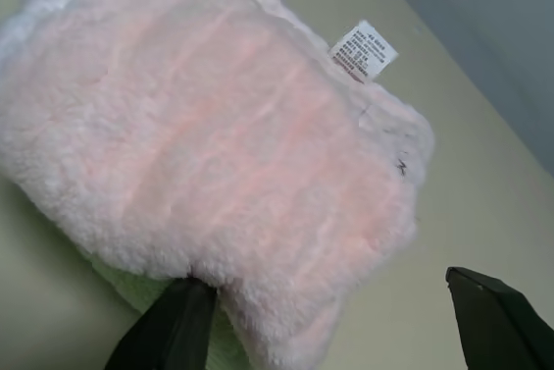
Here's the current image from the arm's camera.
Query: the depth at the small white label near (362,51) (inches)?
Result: Estimated at 7.8 in.
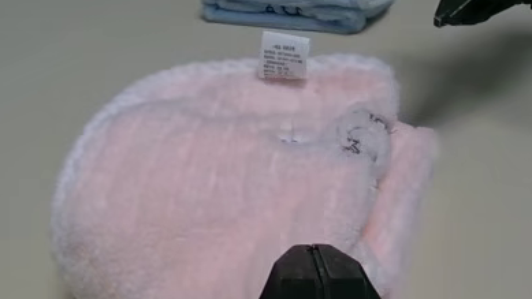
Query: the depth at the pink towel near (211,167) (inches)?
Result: Estimated at 8.7 in.
